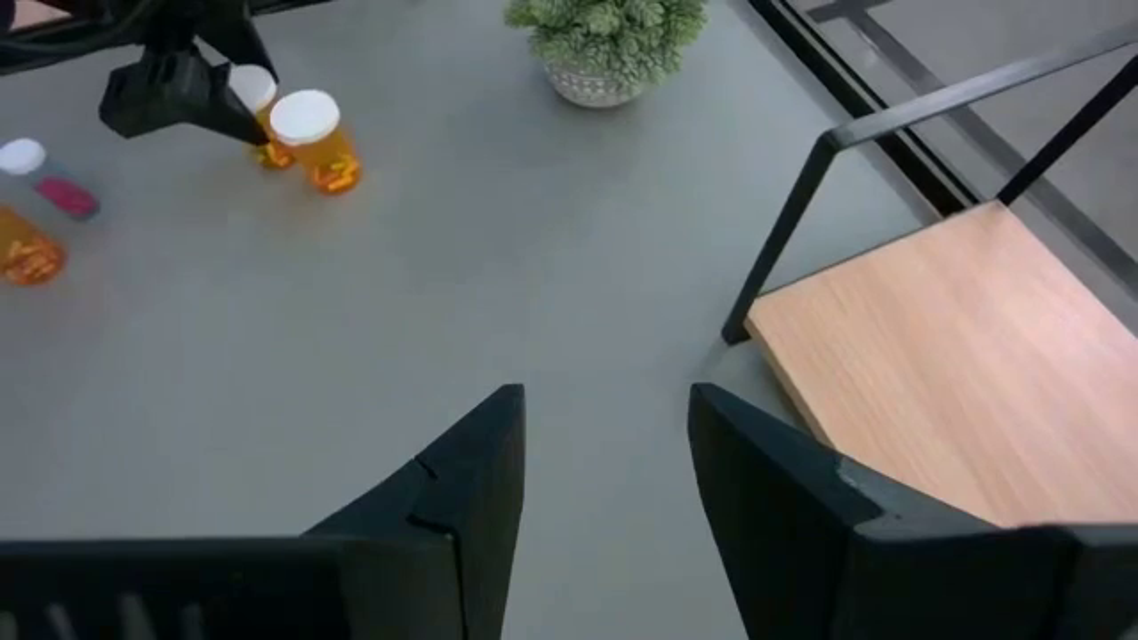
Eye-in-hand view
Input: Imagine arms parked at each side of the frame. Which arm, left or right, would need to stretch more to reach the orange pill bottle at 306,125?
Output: Right.
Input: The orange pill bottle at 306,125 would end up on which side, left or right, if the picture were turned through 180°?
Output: Right.
